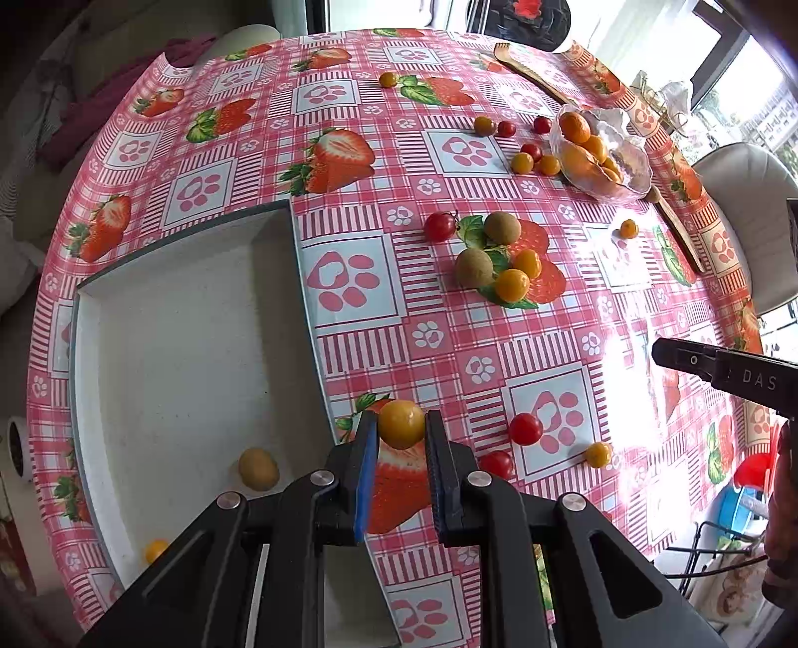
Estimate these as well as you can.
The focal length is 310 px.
Relative to the camera, the brown fruit sits at a depth of 5.6 inches.
To grasp the yellow tomato, the gripper must open about 0.7 inches.
Of the pair the white tray and the yellow tomato, the one farther out is the white tray.
The direct distance between the yellow tomato at (402, 423) and the white tray at (189, 324) works out to 6.6 inches.
As the crow flies, the counter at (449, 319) to the brown fruit at (259, 469) is 5.8 inches.
Measured from the camera, the counter is 7.9 inches away.
